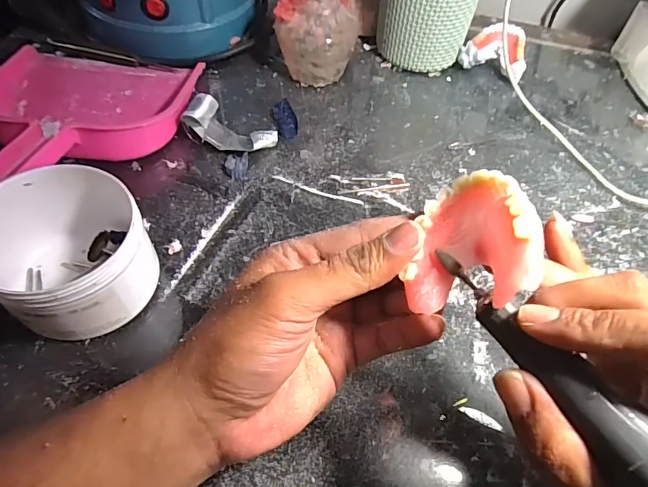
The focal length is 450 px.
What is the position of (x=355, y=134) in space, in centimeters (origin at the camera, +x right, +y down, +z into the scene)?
(2.8, -9.5, 40.7)

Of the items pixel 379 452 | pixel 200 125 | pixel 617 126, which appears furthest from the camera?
pixel 617 126

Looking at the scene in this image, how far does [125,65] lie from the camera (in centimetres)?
43.3

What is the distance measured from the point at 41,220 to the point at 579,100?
484 millimetres

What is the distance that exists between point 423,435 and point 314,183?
20.8cm

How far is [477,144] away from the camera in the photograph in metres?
0.409

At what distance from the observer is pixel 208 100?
1.254 ft

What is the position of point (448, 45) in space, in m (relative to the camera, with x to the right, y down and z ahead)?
(0.120, -0.188, 0.449)

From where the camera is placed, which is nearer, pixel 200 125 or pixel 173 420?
pixel 173 420

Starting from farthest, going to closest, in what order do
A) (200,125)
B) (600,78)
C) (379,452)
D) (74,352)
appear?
(600,78), (200,125), (74,352), (379,452)

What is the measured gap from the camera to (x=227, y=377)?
16.8cm

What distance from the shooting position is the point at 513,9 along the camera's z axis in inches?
22.32

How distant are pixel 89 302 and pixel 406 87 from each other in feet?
1.140

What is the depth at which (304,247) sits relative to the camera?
21.6 centimetres

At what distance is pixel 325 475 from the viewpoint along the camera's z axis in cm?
23.4

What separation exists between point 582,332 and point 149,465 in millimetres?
169

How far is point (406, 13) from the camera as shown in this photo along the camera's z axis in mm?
426

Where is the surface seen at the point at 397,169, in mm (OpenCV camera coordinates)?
(61, -60, 381)

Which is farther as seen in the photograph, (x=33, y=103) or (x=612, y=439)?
(x=33, y=103)

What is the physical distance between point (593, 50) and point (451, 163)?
271mm

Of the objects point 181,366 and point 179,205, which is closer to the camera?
point 181,366

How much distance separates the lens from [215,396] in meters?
0.171

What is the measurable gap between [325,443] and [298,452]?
1.6 cm
